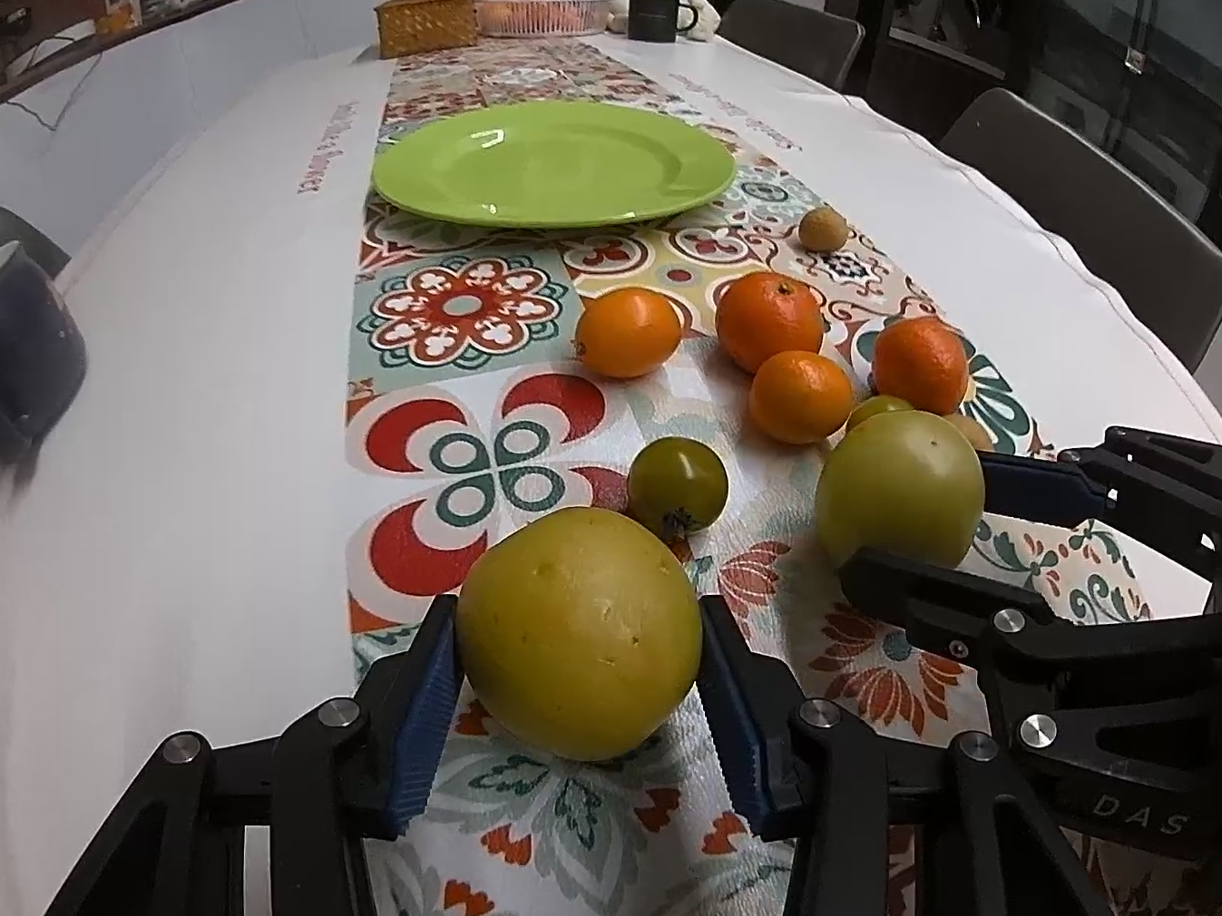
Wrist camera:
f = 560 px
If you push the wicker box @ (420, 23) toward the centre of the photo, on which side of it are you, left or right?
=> left
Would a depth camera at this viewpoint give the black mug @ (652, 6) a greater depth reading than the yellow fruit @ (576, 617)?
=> yes
